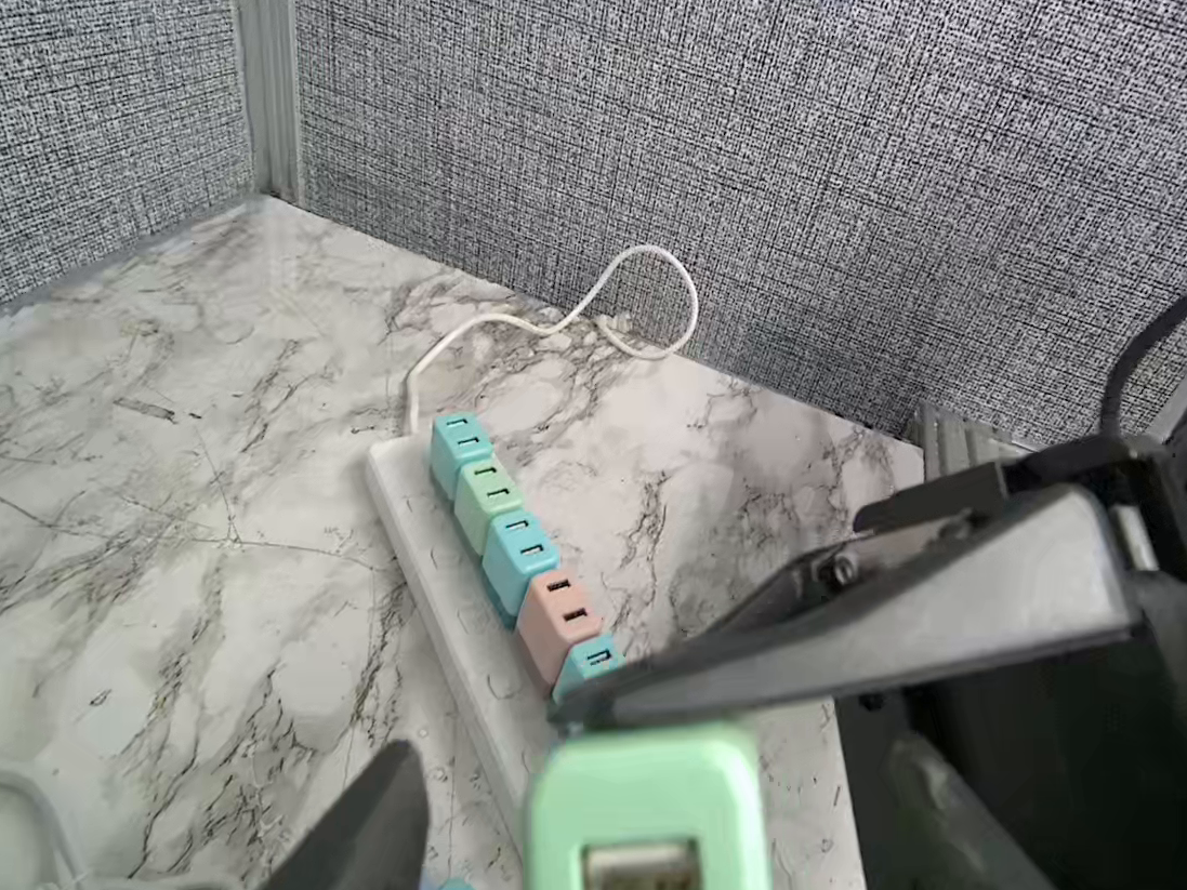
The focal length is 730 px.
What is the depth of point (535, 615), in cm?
36.2
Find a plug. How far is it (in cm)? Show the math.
Location: (641, 858)
Opposite edges: (525, 862), (769, 860)
Apparent span = sqrt((769 - 525)^2 + (862 - 860)^2) = 244 px
Real span ≈ 2.5 cm
Distance from the camera = focal length * real span / apparent span = 730 * 2.5 / 244 = 7.5 cm
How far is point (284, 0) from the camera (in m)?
0.693
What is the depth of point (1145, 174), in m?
0.577
